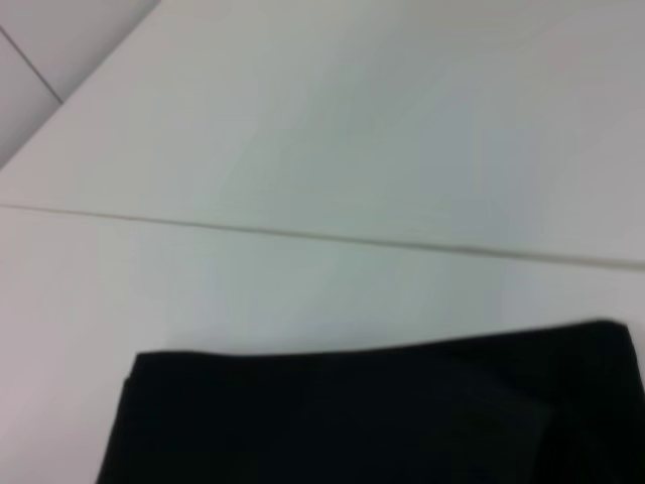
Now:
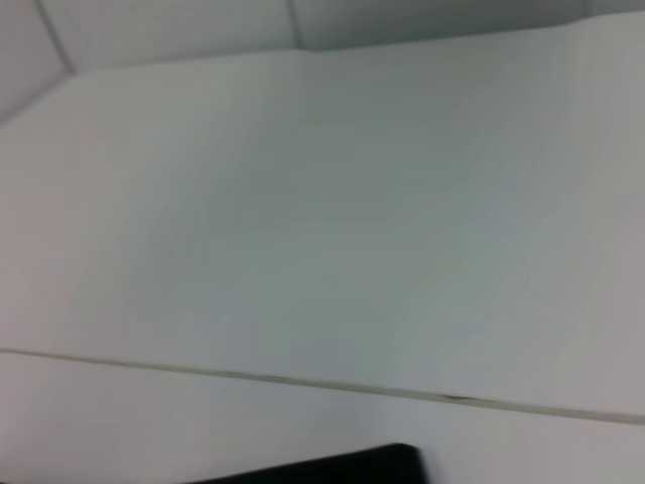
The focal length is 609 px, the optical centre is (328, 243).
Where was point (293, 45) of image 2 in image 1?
out of view
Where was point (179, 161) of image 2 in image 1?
[334, 22]
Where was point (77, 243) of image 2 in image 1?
[246, 117]
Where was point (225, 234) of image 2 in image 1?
[392, 98]
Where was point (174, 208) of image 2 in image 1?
[336, 74]
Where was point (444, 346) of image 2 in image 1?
out of view
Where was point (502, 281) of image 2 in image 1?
out of view
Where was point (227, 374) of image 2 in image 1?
[413, 243]
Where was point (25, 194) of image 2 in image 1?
[189, 70]
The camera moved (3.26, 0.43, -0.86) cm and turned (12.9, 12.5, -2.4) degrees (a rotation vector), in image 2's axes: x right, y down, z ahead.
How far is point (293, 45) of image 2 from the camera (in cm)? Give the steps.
In image 1: out of view, so can't triangulate
Depth by eye ≈ 88.4 cm
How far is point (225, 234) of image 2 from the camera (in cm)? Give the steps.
In image 1: (392, 98)
Lens distortion: small
Corrected for the turn = (392, 98) rotated by (-12.9, -12.5, 2.4) degrees = (261, 238)
Parallax in x = 261 − 225 = 36 px
Pixels from centre = 261 − 328 = -67 px
Depth = (focal length × move right − pixels from centre × move ahead) ÷ parallax = (609 × 3.26 − (-67) × (-0.86)) ÷ 36 = (1985.34 − 57.62) ÷ 36 = 1927.72 ÷ 36 = 53.5 cm
